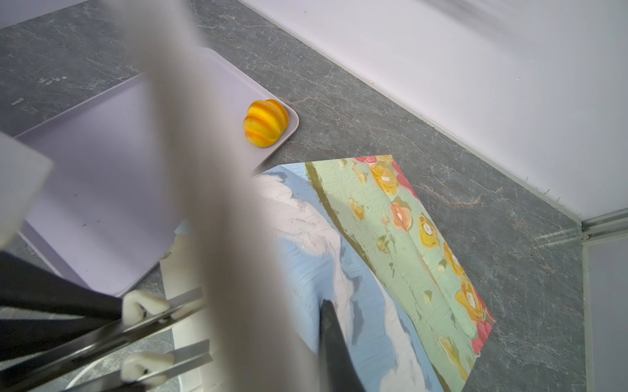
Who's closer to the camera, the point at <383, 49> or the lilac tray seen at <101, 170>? the lilac tray seen at <101, 170>
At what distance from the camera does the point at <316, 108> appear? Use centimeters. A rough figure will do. 46 cm
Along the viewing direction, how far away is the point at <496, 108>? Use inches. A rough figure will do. 18 in
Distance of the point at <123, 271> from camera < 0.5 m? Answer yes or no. yes
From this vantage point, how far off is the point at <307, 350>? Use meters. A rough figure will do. 0.07 m
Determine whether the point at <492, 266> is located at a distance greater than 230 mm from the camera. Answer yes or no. yes
